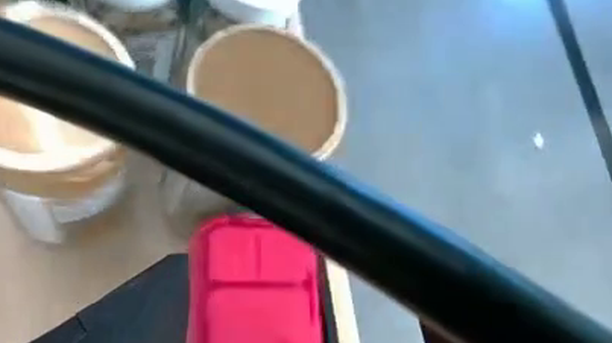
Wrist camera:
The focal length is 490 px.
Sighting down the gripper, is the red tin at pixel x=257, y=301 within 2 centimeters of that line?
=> nope
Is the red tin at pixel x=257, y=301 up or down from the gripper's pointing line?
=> Move the gripper down.
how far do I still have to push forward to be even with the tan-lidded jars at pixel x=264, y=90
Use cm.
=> About 7.7 centimeters along the axis.
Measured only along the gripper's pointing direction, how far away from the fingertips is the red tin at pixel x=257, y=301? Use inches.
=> 2.2 inches along the approach axis.
